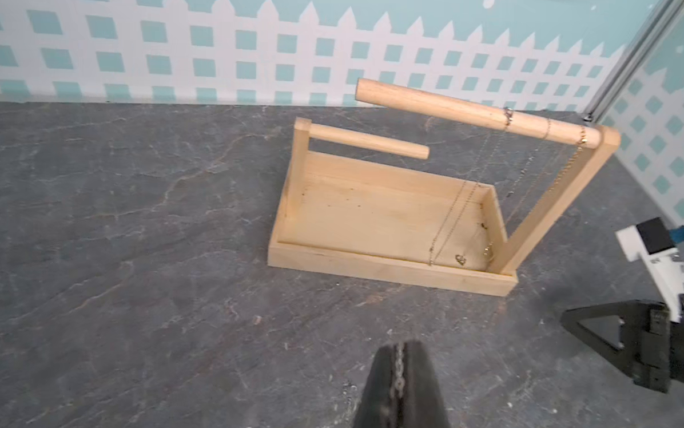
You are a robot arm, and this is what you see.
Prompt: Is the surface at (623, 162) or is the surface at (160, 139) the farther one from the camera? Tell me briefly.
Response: the surface at (623, 162)

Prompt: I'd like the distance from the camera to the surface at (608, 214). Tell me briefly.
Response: 0.616 m.

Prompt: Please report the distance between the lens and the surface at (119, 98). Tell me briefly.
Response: That's 0.620 m.

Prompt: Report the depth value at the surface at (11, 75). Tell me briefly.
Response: 0.566 m, roughly.

